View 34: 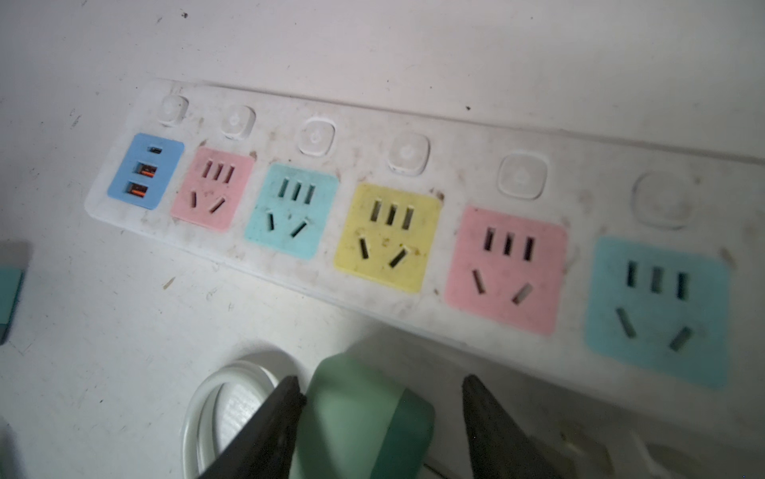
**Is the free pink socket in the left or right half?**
right

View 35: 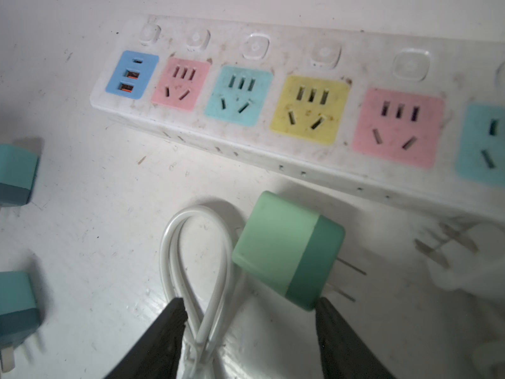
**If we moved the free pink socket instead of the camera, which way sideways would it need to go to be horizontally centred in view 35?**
left

